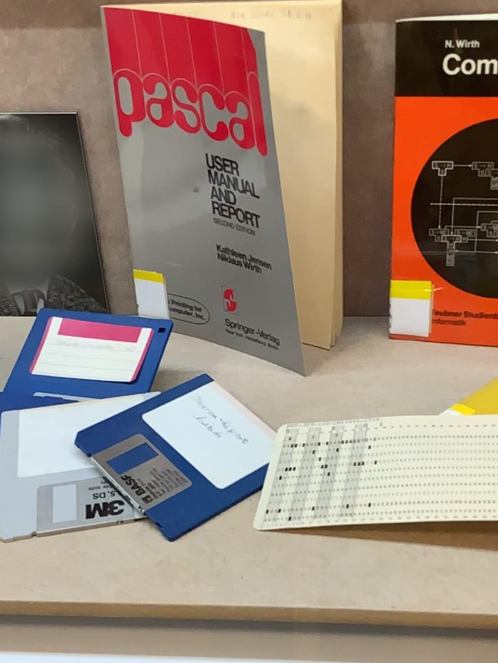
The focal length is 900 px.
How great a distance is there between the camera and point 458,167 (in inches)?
22.9

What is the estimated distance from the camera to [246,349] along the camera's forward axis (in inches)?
24.1

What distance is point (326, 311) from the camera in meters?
0.62

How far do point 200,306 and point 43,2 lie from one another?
0.22 m

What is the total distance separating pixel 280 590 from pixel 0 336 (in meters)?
0.34

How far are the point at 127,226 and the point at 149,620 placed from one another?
300 millimetres

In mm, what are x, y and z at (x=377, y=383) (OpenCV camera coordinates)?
(82, 33, 570)

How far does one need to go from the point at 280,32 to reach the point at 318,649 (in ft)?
1.12

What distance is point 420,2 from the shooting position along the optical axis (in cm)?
55

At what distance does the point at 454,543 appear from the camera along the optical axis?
435 millimetres

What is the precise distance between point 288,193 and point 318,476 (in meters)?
0.18

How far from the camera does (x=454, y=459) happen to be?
0.45 meters

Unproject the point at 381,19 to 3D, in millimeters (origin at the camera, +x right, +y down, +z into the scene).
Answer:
(82, -191, 558)

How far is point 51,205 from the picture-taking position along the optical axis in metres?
0.64

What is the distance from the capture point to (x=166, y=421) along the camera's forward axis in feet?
1.67

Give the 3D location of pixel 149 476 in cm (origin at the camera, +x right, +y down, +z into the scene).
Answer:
(-5, 8, 47)

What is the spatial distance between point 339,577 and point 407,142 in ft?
0.98

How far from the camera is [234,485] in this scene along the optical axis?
475 millimetres
